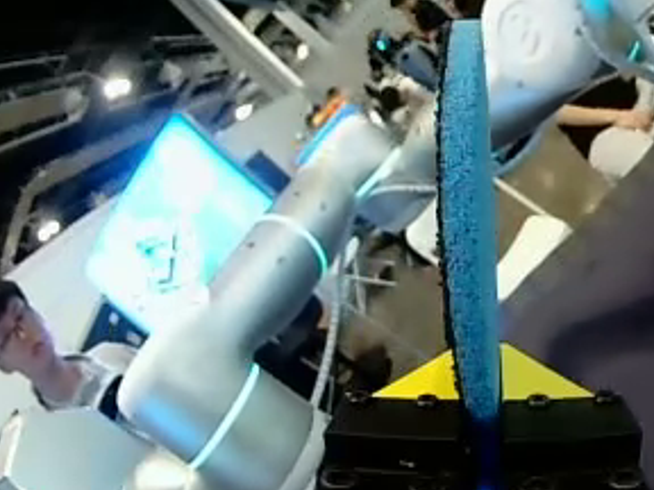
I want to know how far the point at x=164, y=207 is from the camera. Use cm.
211.9
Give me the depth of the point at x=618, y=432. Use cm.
6.9
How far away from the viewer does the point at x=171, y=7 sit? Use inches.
254.1
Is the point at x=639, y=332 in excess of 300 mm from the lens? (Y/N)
Y
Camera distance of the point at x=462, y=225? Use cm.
7.8
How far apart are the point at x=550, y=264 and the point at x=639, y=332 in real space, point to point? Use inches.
13.5
